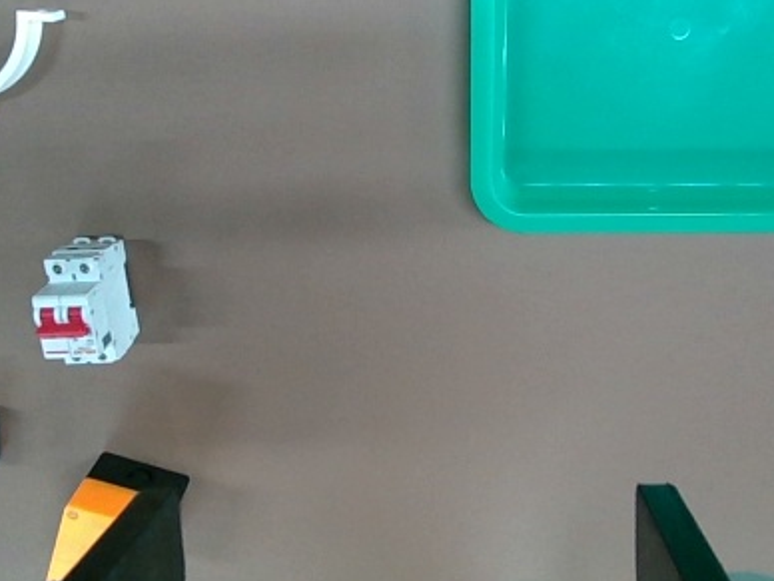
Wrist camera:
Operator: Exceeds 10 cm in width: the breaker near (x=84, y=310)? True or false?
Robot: false
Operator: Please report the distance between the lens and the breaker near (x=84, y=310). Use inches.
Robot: ~19.2 in
